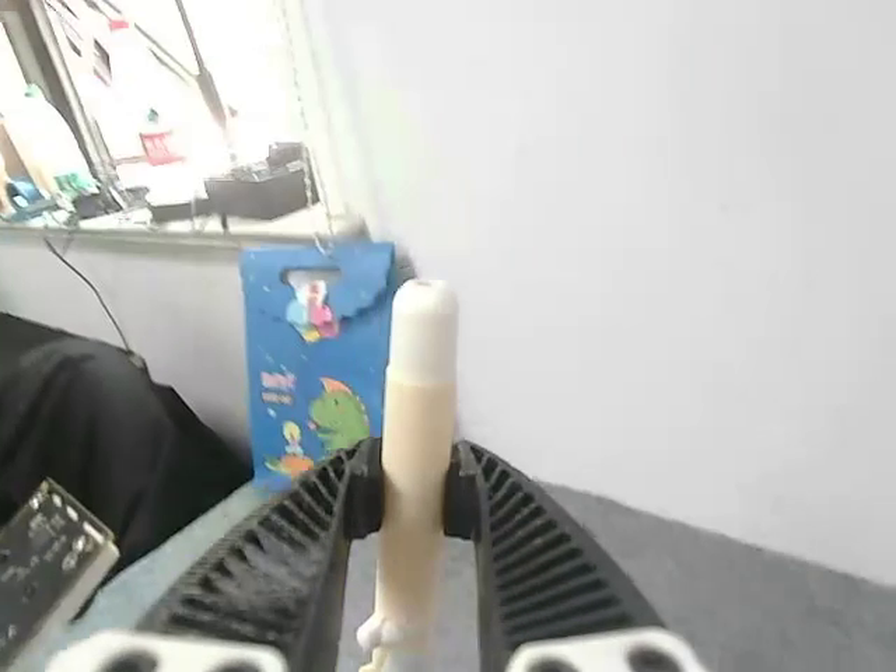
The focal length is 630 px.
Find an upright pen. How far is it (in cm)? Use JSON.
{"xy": [416, 420], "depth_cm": 12.2}
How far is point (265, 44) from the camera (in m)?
0.891
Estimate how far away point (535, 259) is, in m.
0.578
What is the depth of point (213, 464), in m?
1.061
